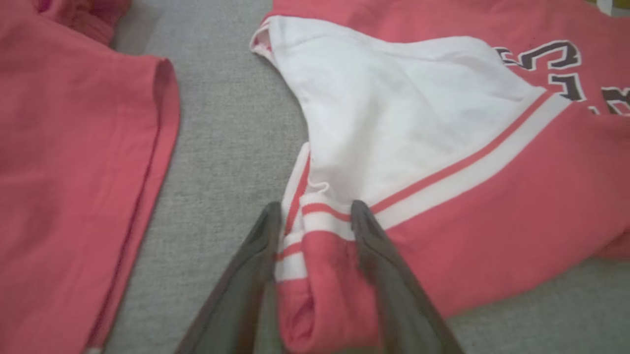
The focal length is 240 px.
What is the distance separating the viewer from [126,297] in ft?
0.27

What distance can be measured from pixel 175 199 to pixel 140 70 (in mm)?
60

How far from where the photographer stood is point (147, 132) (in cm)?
10.6

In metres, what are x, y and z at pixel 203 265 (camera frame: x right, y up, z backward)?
(-0.042, -0.029, -0.090)

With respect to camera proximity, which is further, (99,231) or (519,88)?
(519,88)

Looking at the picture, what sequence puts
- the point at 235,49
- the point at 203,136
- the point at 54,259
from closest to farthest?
the point at 54,259
the point at 203,136
the point at 235,49

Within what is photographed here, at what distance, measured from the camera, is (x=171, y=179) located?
103 millimetres

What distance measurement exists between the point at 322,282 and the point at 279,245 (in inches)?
0.91

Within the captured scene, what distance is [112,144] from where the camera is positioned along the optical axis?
10.2 centimetres

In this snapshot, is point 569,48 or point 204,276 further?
point 569,48

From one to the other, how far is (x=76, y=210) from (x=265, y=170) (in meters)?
0.07

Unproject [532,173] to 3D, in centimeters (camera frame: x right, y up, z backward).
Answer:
(9.8, 0.7, -10.5)

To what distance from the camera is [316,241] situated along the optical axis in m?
0.09

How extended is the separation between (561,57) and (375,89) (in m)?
0.15

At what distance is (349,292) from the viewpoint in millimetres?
82

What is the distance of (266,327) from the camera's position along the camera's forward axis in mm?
85

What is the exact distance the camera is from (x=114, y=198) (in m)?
0.09

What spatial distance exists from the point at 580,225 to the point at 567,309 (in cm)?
3.5

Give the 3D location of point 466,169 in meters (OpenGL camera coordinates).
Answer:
(0.067, 0.008, -0.106)

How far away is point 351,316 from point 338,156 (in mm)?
61

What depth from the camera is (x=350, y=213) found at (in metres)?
0.10

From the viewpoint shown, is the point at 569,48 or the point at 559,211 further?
the point at 569,48

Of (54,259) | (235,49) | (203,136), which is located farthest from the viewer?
(235,49)
